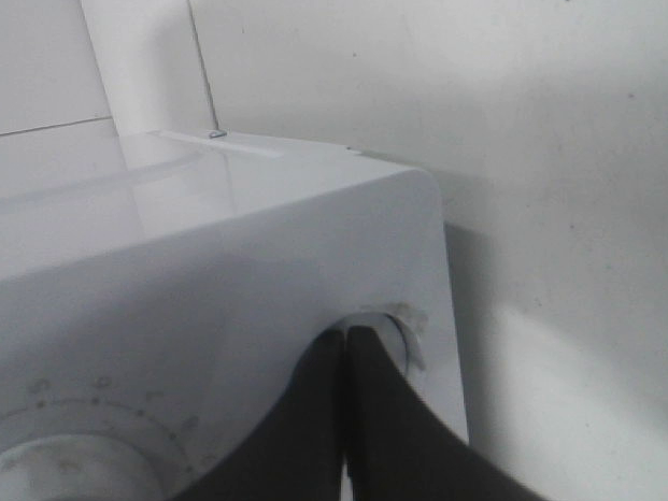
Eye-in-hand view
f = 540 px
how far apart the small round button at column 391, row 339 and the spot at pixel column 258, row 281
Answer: 3.4 cm
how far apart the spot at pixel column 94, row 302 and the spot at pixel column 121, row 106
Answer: 63.7 cm
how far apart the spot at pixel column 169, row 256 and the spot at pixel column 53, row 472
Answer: 3.8 cm
